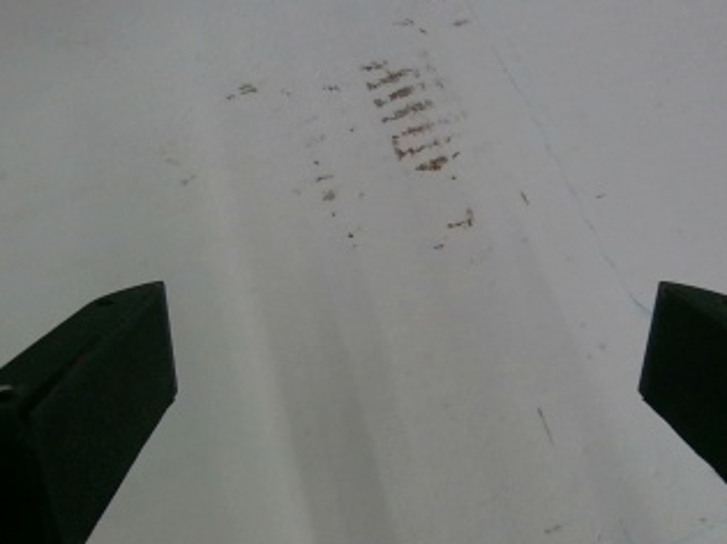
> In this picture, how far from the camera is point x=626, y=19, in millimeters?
292 millimeters
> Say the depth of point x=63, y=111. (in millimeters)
248 millimeters
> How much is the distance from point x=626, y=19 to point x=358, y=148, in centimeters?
18.3 centimeters
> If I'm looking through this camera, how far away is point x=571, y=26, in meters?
0.287 meters
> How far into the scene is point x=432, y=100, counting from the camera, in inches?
10.4 inches
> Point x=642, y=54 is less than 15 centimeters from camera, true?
no
